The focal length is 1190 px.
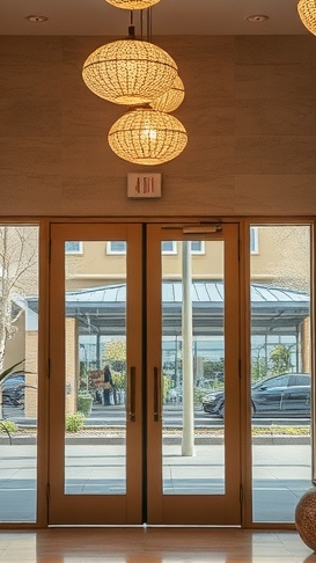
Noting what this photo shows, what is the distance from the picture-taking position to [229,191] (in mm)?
9325

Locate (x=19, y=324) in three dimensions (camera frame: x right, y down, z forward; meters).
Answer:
(-1.10, 0.34, 9.38)

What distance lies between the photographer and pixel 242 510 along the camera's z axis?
9304mm

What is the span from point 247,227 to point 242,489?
2.04 m

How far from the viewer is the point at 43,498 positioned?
927 cm

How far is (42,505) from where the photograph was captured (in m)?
9.27

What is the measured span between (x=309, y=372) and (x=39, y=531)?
2.42 metres

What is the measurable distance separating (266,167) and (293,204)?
36 cm

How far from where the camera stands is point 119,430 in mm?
9335

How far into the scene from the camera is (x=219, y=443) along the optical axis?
9331mm

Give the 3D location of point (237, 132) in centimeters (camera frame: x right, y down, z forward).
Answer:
(63, -117, 934)

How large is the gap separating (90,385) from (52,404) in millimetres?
334

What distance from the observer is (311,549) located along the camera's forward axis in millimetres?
8188

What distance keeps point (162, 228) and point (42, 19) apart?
6.18ft

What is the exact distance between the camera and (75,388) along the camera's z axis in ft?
30.6

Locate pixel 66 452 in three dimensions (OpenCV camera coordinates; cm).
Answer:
(-71, 133, 930)

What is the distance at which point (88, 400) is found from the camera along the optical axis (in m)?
9.34

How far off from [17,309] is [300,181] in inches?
96.1
